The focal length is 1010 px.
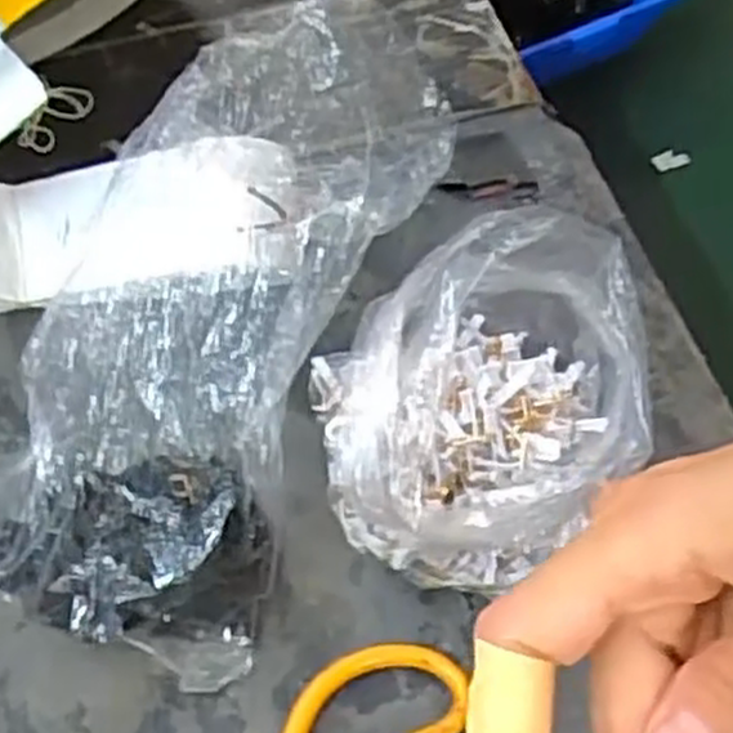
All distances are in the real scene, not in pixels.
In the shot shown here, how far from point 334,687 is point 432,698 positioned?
0.043 metres

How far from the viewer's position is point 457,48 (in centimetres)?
62.6

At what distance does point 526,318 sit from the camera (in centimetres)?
48.0

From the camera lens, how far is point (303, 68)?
17.97 inches

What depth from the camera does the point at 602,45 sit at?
1.473 m

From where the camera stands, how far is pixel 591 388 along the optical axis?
45.7 cm

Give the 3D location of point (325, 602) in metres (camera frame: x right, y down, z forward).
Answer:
(-0.020, 0.109, 0.472)

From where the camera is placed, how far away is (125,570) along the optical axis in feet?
1.400

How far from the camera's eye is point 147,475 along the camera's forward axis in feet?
1.394

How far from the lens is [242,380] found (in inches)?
16.83

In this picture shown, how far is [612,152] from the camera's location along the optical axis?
1605 millimetres

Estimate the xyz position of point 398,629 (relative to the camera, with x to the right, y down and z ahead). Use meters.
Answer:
(0.014, 0.120, 0.466)

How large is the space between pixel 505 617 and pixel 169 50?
537mm

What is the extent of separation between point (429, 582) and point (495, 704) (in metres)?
0.243

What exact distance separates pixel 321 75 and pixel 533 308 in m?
0.145

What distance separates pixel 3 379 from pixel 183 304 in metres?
0.160

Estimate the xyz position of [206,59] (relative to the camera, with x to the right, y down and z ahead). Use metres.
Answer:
(-0.079, -0.151, 0.492)
